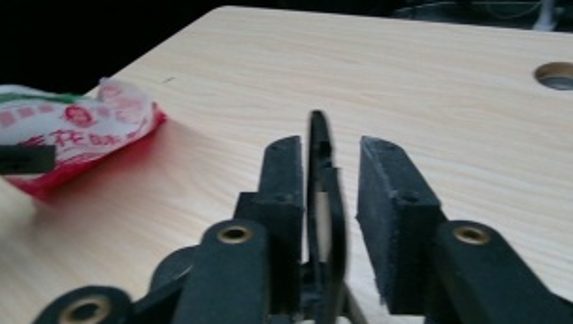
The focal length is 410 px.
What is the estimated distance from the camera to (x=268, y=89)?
0.48 m

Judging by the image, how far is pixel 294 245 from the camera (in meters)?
0.08

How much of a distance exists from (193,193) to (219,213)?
4.3 cm

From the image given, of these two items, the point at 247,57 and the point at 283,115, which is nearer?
the point at 283,115

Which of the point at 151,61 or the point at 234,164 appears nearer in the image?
the point at 234,164

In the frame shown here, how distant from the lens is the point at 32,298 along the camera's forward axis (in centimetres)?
33.2

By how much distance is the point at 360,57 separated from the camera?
0.49 meters

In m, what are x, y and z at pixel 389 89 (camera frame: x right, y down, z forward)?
(0.108, -0.077, 0.427)

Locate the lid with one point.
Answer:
[325,202]

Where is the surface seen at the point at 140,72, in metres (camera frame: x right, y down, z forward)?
(-0.211, -0.130, 0.591)

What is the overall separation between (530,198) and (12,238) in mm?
447

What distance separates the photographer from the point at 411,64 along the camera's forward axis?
450 millimetres

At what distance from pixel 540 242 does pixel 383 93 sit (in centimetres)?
21.1

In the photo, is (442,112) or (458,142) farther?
(442,112)

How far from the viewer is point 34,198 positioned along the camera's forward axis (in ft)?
1.40

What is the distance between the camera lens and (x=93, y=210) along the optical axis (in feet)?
1.29

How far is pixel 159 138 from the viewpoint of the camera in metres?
0.46

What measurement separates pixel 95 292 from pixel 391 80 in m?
0.42
